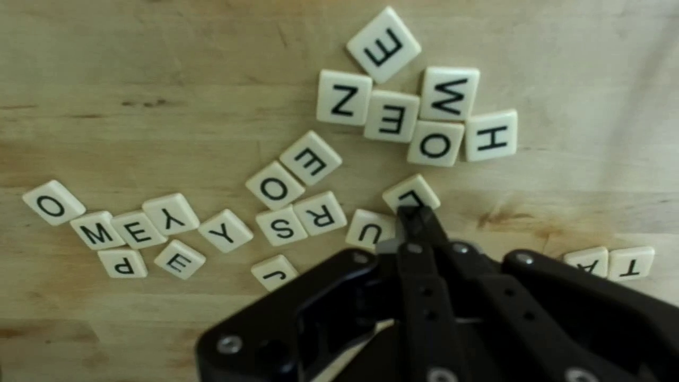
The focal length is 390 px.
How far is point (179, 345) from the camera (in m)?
0.238
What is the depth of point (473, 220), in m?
0.177
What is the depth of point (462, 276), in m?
0.111
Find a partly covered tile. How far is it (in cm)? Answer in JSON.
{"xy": [411, 191], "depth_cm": 16.7}
